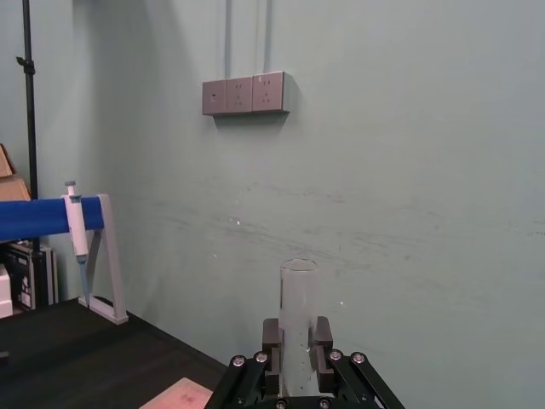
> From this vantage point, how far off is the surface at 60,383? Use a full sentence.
Measured from the camera, the surface at 60,383 is 52.9 centimetres away.
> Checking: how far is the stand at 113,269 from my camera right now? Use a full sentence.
The photo places the stand at 113,269 at a depth of 72.5 centimetres.
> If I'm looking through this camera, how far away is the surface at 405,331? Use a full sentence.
The surface at 405,331 has a depth from the camera of 69.1 centimetres.
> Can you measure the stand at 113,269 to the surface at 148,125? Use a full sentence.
Between the stand at 113,269 and the surface at 148,125, the distance is 58.0 centimetres.
